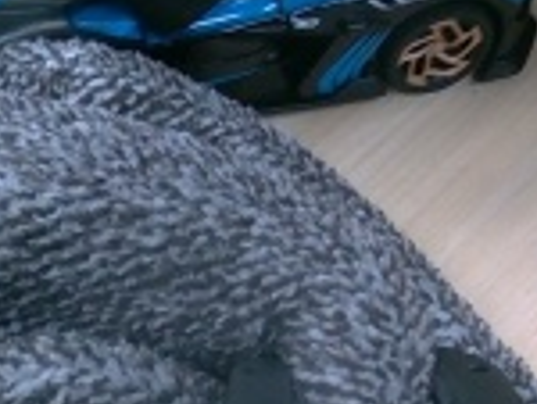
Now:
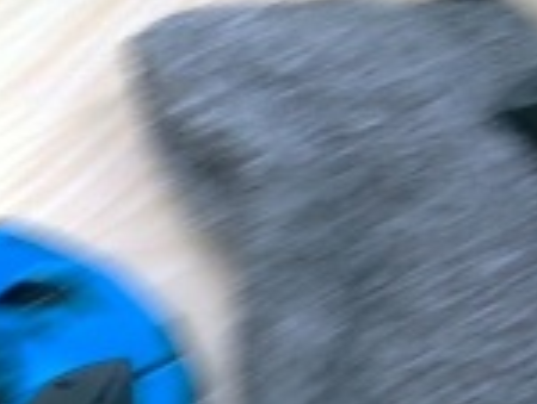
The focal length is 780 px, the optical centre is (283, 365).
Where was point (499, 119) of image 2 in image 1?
moved
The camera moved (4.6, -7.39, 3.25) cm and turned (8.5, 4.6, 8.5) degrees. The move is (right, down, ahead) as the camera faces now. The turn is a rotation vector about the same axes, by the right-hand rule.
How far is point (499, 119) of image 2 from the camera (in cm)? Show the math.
Same point in image 1: it moved, so can't triangulate
Depth by eye ≈ 15.9 cm
